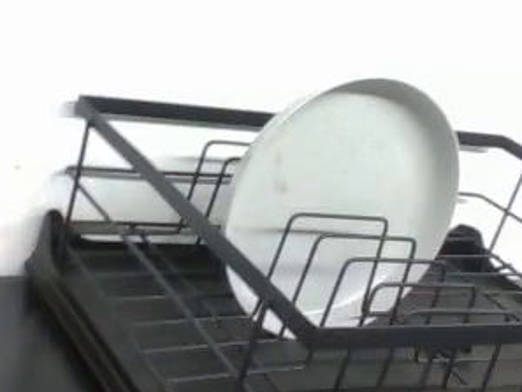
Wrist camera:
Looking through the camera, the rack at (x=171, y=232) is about 82.1 centimetres away.
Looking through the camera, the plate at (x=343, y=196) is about 74.8 centimetres away.
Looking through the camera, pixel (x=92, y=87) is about 72.9 centimetres away.
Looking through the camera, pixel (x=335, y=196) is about 74.3 centimetres away.
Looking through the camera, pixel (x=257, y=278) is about 53.4 centimetres away.
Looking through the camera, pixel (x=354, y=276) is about 76.9 centimetres away.
